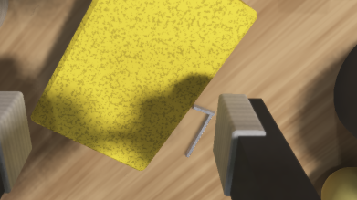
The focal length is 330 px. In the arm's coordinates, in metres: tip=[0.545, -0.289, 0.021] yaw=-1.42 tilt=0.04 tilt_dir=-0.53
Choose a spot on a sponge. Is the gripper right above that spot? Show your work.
Sponge: pixel (142, 54)
Going straight down, the gripper lands at: (124, 92)
Offset right in the image ≈ 0.008 m
Offset up in the image ≈ 0.018 m
Image right, in the arm's axes = (cos(yaw), sin(yaw)) = (cos(-1.42), sin(-1.42)) = (0.150, -0.989)
Image up, in the arm's axes = (-sin(yaw), cos(yaw)) = (0.989, 0.150)
Move = offset right * image right + offset up * image up = 0.008 * (0.150, -0.989) + 0.018 * (0.989, 0.150) = (0.019, -0.005) m
New position = tip + move = (0.545, -0.289) + (0.019, -0.005) = (0.564, -0.294) m
Length of the move = sqrt(0.019^2 + (-0.005)^2) = 0.01965 m
Lined up (within 0.02 m)? 0.01965 < 0.02, so yes
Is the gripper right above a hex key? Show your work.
Hex key: pixel (202, 127)
Going straight down, the gripper lands at: (124, 92)
Offset right in the image ≈ 0.042 m
Offset up in the image ≈ -0.040 m
Image right, in the arm's axes = (cos(yaw), sin(yaw)) = (cos(-1.42), sin(-1.42)) = (0.150, -0.989)
Image up, in the arm's axes = (-sin(yaw), cos(yaw)) = (0.989, 0.150)
Move = offset right * image right + offset up * image up = 0.042 * (0.150, -0.989) + (-0.040) * (0.989, 0.150) = (-0.033, -0.048) m
New position = tip + move = (0.545, -0.289) + (-0.033, -0.048) = (0.512, -0.337) m
Length of the move = sqrt((-0.033)^2 + (-0.048)^2) = 0.058 m
Lined up (within 0.02 m)? 0.058 >= 0.02, so no
